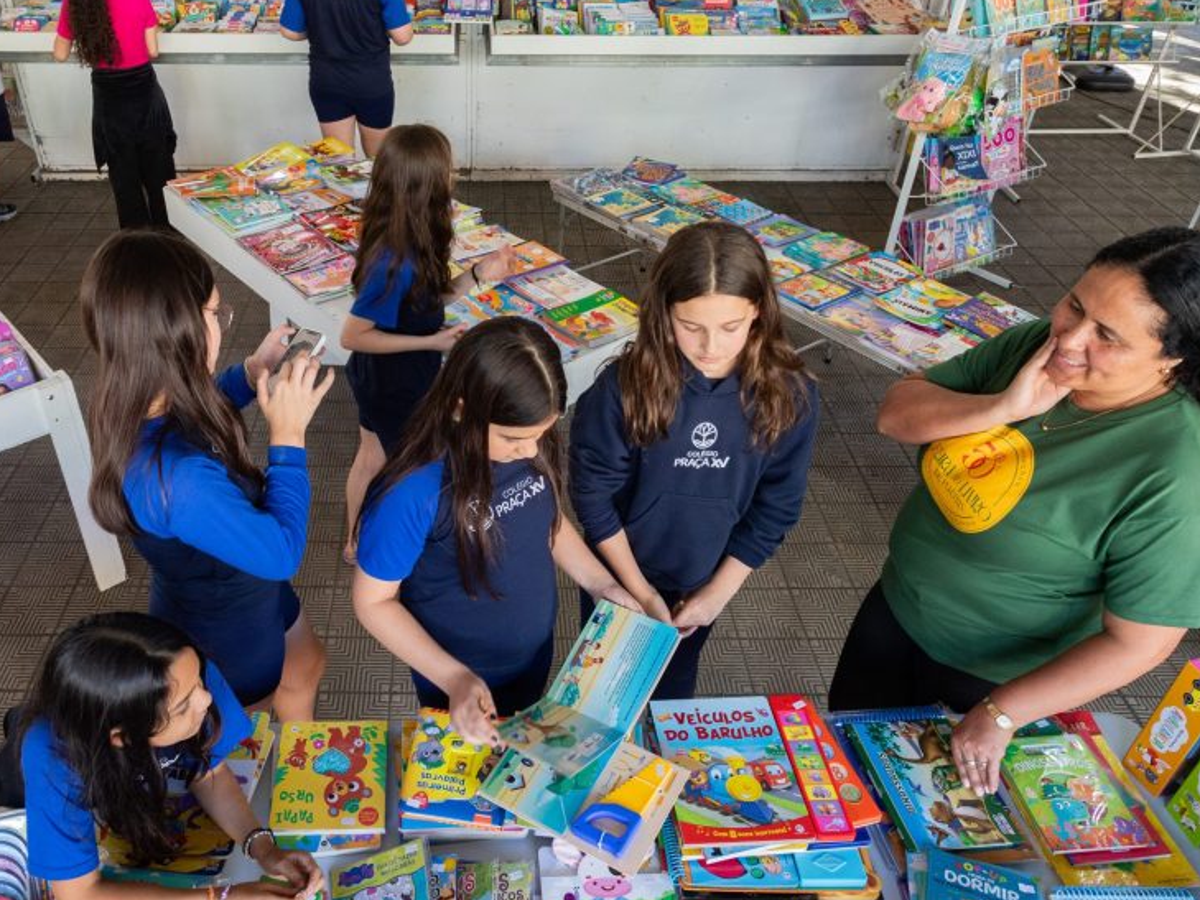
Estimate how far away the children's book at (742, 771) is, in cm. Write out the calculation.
Opposite edges: (652, 704), (814, 838)
Real size ≈ 34.9 cm
Size in pixels = √((814 - 652)² + (838 - 704)²) = 210 px
Focal length ≈ 940 px
Depth = focal length · real size / size in pixels = 940 · 34.9 / 210 = 156.2 cm
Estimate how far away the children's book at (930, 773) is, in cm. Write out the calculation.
Opposite edges: (839, 718), (1024, 843)
Real size ≈ 37.6 cm
Size in pixels = √((1024 - 839)² + (843 - 718)²) = 223 px
Depth = focal length · real size / size in pixels = 940 · 37.6 / 223 = 158.5 cm
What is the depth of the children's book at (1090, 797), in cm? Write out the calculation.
Opposite edges: (1027, 737), (1121, 857)
Real size ≈ 25.2 cm
Size in pixels = √((1121 - 1027)² + (857 - 737)²) = 152 px
Depth = focal length · real size / size in pixels = 940 · 25.2 / 152 = 155.8 cm
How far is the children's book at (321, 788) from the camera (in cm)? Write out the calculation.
Opposite edges: (327, 721), (327, 856)
Real size ≈ 22.9 cm
Size in pixels = 856 - 721 = 135 px
Depth = focal length · real size / size in pixels = 940 · 22.9 / 135 = 159.5 cm
